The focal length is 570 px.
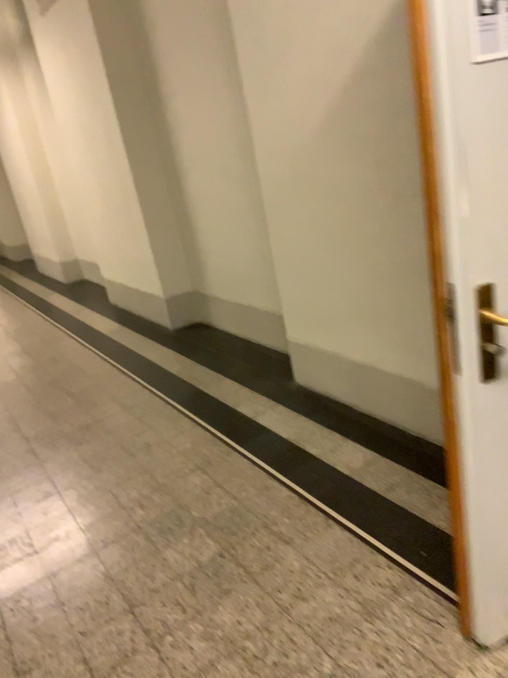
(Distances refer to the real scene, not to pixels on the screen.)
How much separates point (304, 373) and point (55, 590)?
1747 mm

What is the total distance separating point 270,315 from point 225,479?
1.51m

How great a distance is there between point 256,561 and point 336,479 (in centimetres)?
55

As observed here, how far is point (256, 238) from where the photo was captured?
3725mm

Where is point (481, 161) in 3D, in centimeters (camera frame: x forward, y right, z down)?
(119, 48, -36)

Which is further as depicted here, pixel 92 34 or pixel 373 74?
pixel 92 34

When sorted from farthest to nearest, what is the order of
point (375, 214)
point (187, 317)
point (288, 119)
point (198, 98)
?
1. point (187, 317)
2. point (198, 98)
3. point (288, 119)
4. point (375, 214)

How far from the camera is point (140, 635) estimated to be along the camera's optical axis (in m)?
1.89

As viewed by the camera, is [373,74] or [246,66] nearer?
[373,74]

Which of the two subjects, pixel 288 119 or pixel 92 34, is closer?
pixel 288 119

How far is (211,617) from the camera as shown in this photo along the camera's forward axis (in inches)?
74.8

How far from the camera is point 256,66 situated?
273 cm

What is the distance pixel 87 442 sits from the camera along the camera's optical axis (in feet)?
10.7

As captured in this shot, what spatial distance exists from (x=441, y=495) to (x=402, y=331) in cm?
72

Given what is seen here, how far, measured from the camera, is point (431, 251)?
49.6 inches

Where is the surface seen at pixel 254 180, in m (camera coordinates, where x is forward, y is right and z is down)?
(3.52, 0.01, -0.94)

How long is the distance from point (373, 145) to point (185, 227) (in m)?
2.65

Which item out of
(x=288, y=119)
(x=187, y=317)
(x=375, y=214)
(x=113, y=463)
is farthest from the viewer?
(x=187, y=317)

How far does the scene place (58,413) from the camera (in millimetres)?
3717

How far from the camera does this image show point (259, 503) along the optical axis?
2.43 m

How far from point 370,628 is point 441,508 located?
61 cm

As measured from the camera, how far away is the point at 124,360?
174 inches

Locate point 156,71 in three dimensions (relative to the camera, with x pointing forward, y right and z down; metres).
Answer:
(4.22, -0.72, -1.93)
